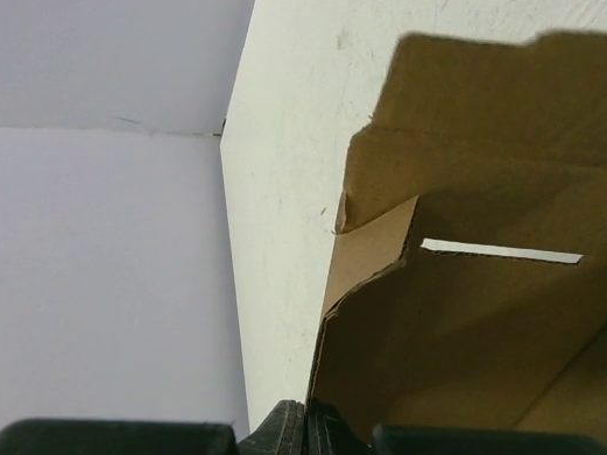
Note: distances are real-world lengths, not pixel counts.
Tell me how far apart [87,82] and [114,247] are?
26.1 centimetres

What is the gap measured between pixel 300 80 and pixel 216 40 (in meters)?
0.319

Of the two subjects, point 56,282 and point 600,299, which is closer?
point 600,299

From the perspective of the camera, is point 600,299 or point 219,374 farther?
point 219,374

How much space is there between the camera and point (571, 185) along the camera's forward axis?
0.108 metres

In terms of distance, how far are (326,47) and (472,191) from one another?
0.938 ft

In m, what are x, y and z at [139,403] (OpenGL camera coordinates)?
(-0.239, -0.256, -0.660)

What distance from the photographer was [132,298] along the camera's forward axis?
72.2 centimetres

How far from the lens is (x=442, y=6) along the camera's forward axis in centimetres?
22.1

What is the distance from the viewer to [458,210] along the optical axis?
114mm

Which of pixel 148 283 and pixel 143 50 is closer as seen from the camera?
pixel 143 50

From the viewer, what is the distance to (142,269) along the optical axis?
747mm

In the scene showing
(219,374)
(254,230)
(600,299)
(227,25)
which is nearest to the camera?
(600,299)

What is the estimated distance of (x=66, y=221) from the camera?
0.743 metres

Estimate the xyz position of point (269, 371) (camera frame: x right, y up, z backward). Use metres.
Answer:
(-0.040, -0.171, -0.537)

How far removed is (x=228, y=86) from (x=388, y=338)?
704 millimetres

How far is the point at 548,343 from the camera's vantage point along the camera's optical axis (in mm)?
142

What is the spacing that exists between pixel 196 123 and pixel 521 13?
744 millimetres

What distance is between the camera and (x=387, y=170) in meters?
0.108

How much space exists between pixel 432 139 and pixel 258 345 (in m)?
0.531

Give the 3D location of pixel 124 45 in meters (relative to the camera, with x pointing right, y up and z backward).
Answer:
(-0.257, 0.261, -0.662)

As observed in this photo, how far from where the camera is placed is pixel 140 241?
76.6cm

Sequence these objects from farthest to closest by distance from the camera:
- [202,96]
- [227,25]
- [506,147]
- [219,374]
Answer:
[202,96]
[219,374]
[227,25]
[506,147]
